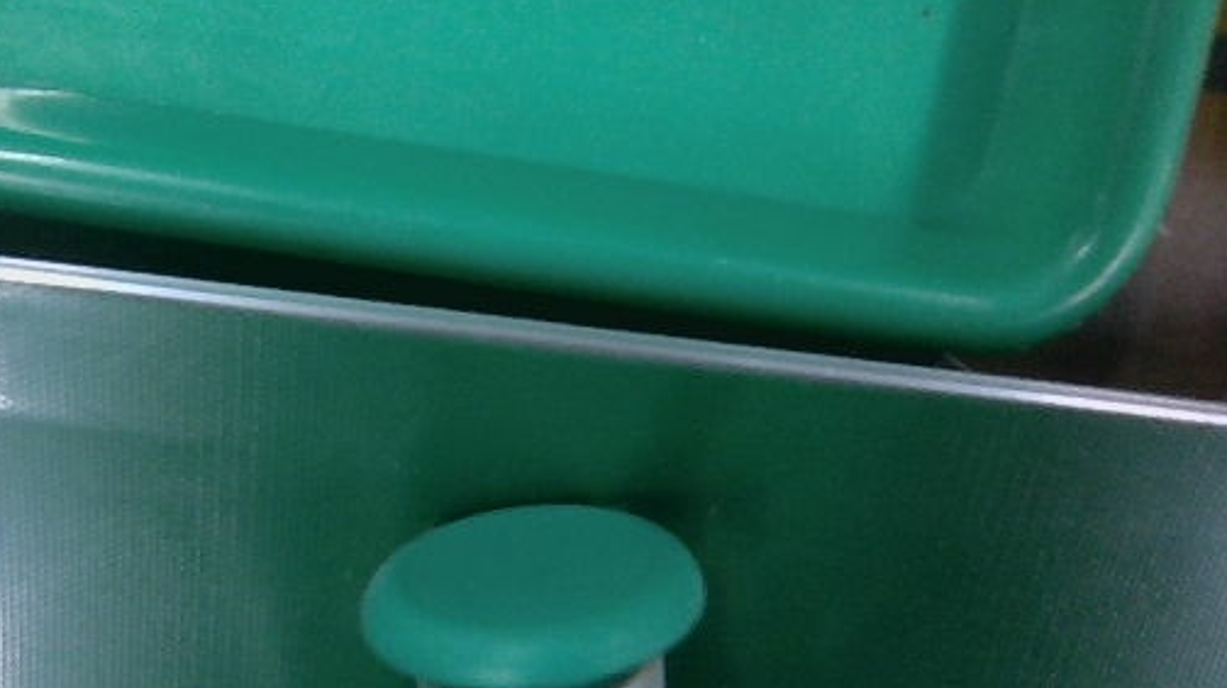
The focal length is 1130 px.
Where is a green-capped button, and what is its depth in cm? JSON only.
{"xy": [525, 606], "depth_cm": 12.7}
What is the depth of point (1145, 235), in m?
0.182
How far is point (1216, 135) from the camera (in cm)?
20.4
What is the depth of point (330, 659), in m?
0.151
